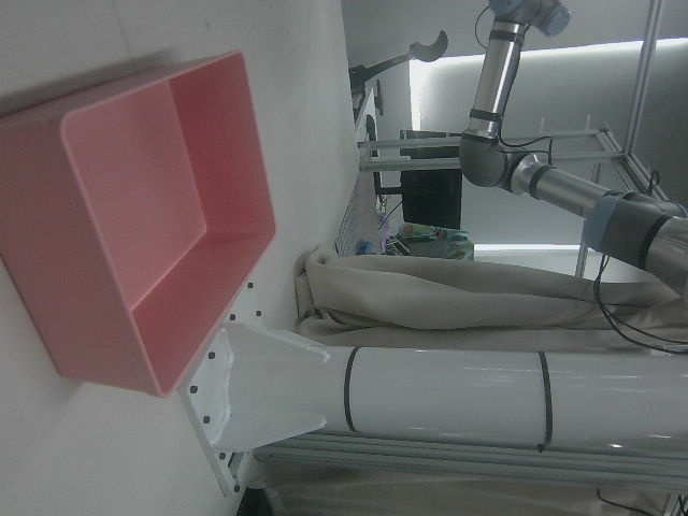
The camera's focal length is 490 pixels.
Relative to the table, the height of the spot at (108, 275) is 0.097 metres.
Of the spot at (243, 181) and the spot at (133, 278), the spot at (243, 181) is higher.
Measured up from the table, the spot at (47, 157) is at 0.084 metres.
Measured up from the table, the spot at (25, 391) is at 0.000 metres.
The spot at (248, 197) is 0.073 metres above the table.
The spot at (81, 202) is 0.098 metres above the table.
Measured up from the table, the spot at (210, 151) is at 0.035 metres.
